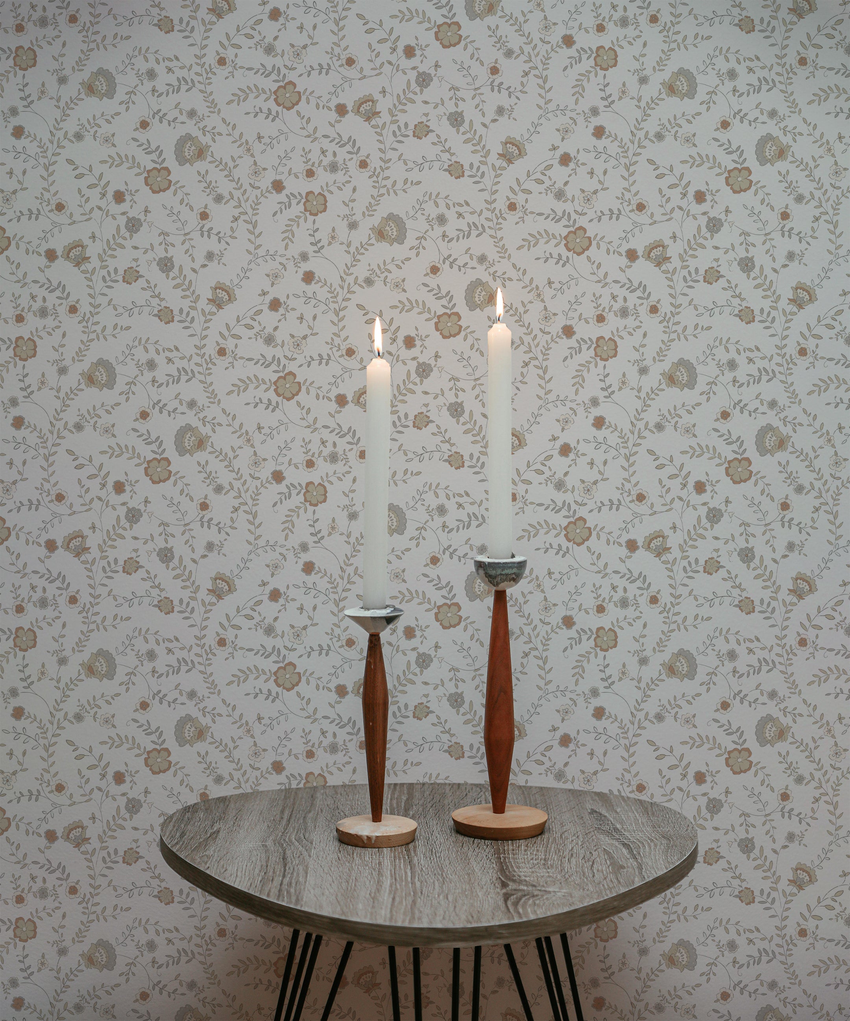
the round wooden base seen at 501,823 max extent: 83 mm
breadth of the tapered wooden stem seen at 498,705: 27 mm
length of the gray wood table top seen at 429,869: 445 mm
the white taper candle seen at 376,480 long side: 257 mm
